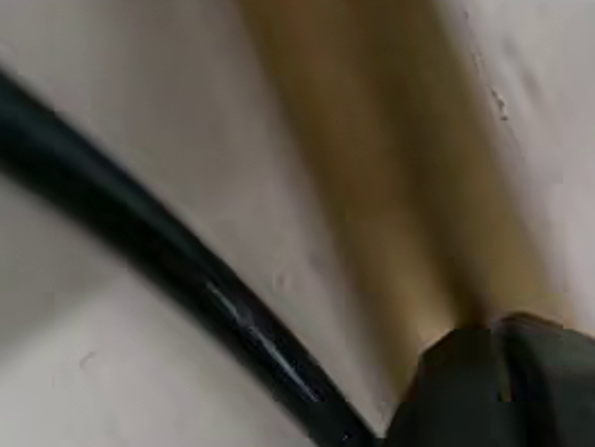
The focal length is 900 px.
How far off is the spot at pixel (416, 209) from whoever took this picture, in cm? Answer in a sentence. The spot at pixel (416, 209) has a depth from the camera of 10.2 cm.
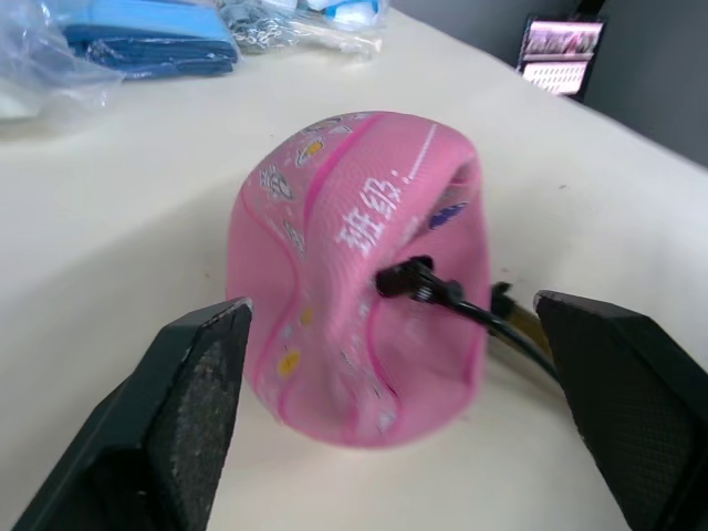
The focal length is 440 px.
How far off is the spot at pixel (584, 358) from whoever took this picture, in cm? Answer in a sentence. The spot at pixel (584, 358) has a depth from the camera of 8.3 cm.
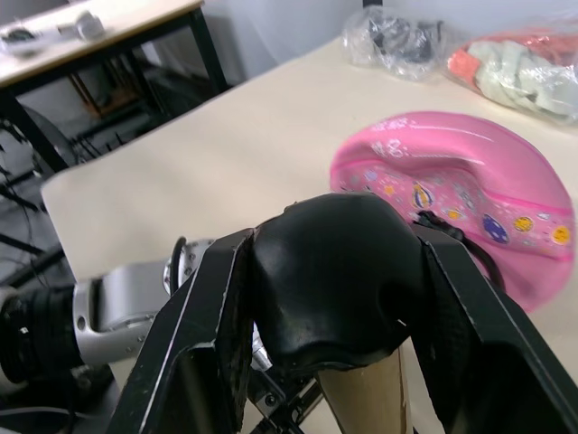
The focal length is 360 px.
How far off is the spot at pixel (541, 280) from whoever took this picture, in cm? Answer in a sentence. The spot at pixel (541, 280) has a depth from the camera of 24.3 cm.
